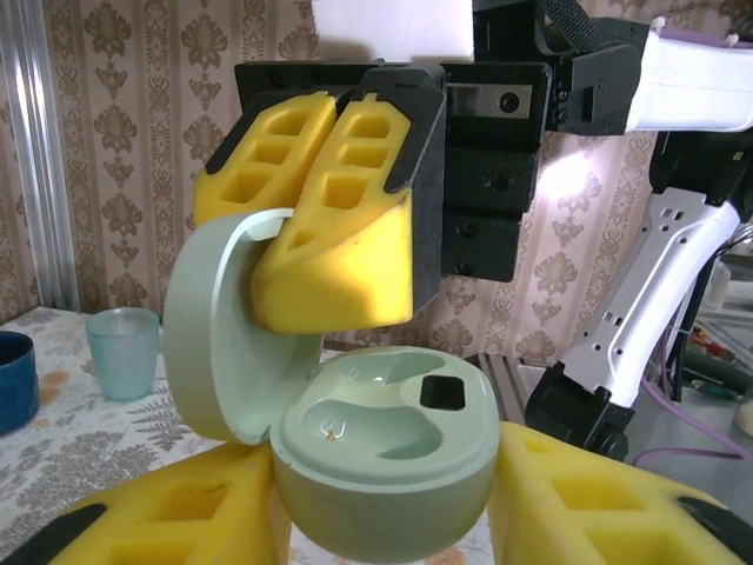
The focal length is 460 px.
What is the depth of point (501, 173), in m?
0.14
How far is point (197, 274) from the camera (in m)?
0.07
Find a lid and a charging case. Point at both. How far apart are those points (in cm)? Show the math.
Lid: at (237, 373), depth ≈ 8.1 cm
Charging case: at (382, 434), depth ≈ 8.6 cm
Difference in the image plane ≈ 2.9 cm
Depth difference = 8.6 - 8.1 = 0.5 cm
Distance = √(difference in the image plane² + depth difference²) = √(2.9² + 0.5²) = 2.9 cm
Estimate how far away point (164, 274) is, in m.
0.77
